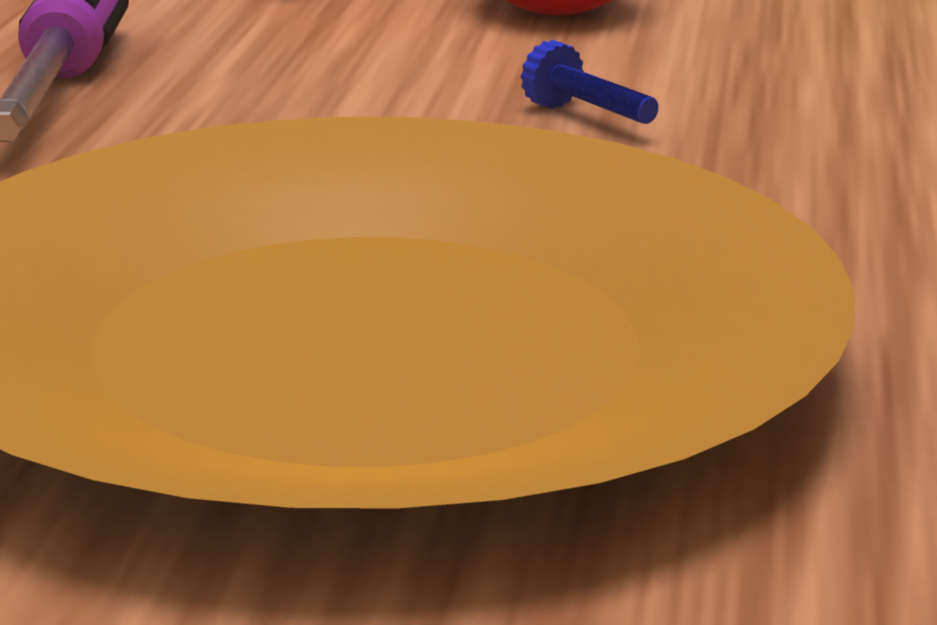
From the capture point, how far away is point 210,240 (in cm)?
49.2

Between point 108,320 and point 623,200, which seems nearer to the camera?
point 108,320

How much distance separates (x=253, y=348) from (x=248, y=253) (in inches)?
2.11

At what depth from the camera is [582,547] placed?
0.374m

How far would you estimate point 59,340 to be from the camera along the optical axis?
43.8cm

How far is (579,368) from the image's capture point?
1.424 ft

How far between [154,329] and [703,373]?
0.120 metres

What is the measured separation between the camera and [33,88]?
564 mm

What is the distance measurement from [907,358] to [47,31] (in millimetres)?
287

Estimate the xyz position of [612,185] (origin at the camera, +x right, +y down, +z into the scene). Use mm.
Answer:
(35, -31, 503)

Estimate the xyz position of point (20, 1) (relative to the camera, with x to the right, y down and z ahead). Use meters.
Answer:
(-0.153, -0.106, 0.704)

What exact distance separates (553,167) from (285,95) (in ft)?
0.422

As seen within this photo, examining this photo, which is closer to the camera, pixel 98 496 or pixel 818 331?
pixel 98 496

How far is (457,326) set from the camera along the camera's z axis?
45.3 cm

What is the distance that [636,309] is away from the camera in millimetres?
460

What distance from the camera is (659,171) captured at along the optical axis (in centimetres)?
50.3
